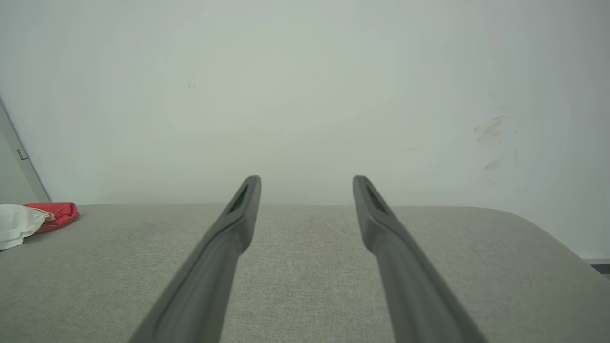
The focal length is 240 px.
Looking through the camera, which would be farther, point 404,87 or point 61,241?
point 404,87

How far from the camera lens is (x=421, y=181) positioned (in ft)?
1.956

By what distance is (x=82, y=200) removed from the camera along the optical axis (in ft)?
2.476

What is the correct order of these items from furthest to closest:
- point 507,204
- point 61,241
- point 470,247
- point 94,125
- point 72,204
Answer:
point 94,125
point 507,204
point 72,204
point 61,241
point 470,247

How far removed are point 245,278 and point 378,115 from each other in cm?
45.5

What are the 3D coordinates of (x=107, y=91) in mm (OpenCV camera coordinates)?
(-538, -214, 617)

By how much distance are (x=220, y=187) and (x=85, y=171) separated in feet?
1.504

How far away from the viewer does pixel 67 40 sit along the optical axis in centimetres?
58.4

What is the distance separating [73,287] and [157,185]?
43.8cm

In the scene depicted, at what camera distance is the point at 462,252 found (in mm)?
321

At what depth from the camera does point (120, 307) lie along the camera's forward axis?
0.862 ft

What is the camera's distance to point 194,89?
0.588 meters

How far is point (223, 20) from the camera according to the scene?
0.531 m

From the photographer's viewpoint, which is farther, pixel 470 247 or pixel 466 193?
pixel 466 193

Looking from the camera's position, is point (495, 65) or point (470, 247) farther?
point (495, 65)

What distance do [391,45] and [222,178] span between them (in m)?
0.543

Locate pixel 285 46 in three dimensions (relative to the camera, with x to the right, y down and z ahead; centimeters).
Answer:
(-4.3, -28.4, 53.3)

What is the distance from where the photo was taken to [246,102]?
22.98 inches

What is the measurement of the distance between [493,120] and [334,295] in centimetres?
55.4

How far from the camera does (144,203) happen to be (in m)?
0.721

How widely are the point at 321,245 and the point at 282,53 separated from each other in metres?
0.437

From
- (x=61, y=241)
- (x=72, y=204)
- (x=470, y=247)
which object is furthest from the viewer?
(x=72, y=204)

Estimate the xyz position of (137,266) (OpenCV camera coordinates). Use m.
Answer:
(-0.237, 0.139, 0.323)
